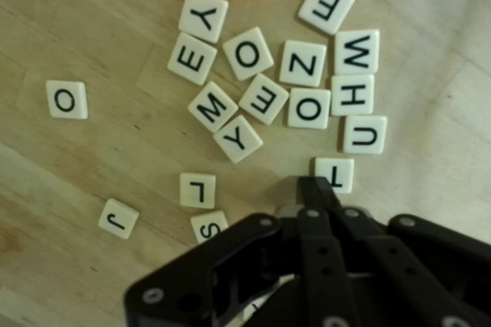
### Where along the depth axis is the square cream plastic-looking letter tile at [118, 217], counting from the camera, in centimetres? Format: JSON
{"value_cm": 18.7}

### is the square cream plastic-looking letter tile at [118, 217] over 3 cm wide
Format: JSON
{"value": false}

